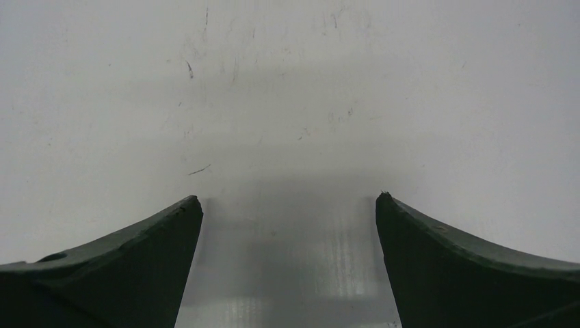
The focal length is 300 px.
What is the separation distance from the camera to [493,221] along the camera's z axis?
5.90 inches

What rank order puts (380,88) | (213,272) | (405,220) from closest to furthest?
(405,220), (213,272), (380,88)

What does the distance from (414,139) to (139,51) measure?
0.567 feet

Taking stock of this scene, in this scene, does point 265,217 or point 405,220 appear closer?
point 405,220

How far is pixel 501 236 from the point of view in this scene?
0.483 ft

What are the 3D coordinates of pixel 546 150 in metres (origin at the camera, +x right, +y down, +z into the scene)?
(0.142, -0.009, 0.163)

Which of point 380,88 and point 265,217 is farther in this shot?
point 380,88

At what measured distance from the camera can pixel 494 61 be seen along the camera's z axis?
0.574 ft

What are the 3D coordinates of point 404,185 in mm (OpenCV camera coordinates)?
(61, 10, 157)

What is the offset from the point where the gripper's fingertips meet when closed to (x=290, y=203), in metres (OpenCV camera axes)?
(0.001, 0.001, 0.004)

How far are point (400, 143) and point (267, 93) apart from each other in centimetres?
8.0

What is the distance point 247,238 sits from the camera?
5.86 inches

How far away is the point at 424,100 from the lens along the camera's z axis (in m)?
0.17

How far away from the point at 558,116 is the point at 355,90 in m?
0.12

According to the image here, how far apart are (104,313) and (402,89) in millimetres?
170

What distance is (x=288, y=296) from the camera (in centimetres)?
14.1

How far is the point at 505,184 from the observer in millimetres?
156

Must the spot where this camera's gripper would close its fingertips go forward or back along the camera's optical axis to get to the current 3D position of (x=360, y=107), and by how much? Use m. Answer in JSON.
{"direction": "forward", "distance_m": 0.020}

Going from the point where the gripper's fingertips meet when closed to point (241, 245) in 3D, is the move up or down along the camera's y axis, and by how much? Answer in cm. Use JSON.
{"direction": "down", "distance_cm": 2.2}

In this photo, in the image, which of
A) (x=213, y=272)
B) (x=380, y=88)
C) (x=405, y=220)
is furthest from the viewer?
(x=380, y=88)

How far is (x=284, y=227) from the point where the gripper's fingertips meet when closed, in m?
0.01

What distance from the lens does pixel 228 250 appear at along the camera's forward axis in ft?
0.48

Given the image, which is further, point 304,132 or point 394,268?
point 304,132

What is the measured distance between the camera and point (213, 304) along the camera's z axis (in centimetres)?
14.2

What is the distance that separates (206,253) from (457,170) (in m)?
0.14

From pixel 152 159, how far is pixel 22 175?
0.247 feet

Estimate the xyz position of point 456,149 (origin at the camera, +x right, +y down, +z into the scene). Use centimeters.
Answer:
(9.1, -0.9, 16.1)
